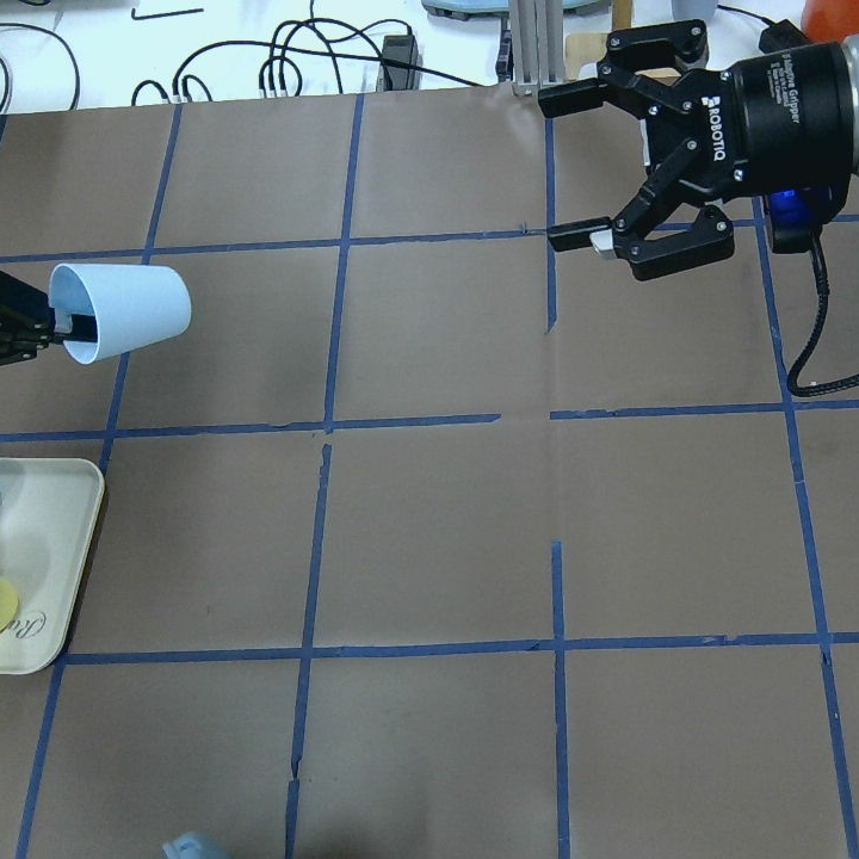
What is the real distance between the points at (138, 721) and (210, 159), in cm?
67.4
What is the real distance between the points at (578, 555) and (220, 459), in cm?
39.3
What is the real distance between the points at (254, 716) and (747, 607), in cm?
47.2
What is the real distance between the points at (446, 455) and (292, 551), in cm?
18.2
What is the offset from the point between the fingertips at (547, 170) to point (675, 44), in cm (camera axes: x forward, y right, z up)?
-1.7, 7.5, 6.8
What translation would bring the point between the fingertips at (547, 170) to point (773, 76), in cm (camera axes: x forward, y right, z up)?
-6.5, 11.8, 2.9
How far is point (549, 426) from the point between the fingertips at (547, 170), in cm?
40.3
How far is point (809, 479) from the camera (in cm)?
83.9
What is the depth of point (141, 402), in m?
0.920
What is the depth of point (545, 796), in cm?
72.9
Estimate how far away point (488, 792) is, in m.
0.737
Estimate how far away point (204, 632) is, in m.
0.805
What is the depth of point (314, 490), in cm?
86.4
